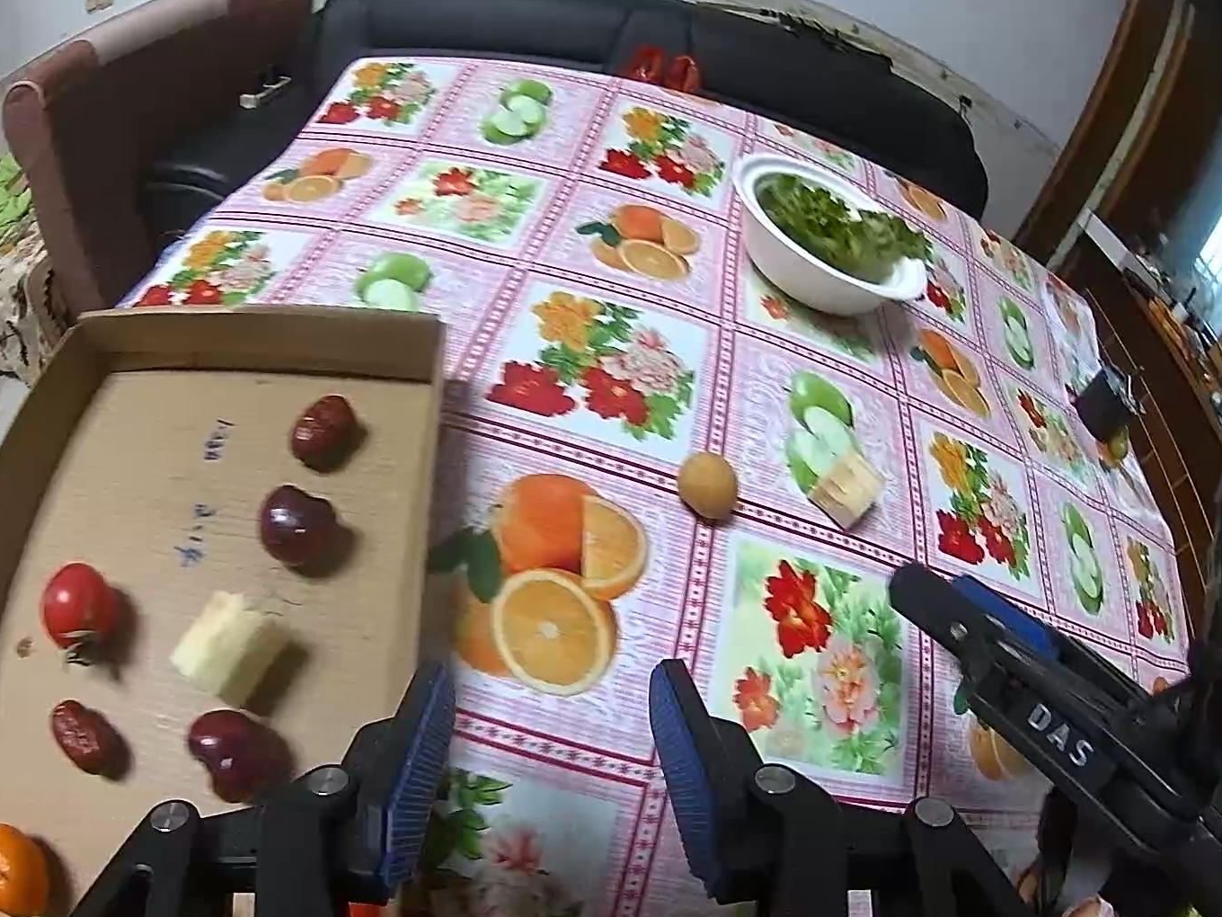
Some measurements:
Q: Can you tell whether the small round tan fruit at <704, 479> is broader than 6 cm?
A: no
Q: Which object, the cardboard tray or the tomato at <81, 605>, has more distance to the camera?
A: cardboard tray
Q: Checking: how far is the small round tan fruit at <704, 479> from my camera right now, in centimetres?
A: 21.8
